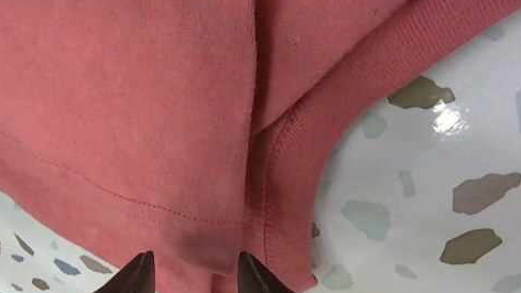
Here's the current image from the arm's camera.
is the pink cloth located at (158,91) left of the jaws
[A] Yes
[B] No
[A]
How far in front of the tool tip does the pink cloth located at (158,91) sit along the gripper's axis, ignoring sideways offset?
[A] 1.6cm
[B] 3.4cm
[B]
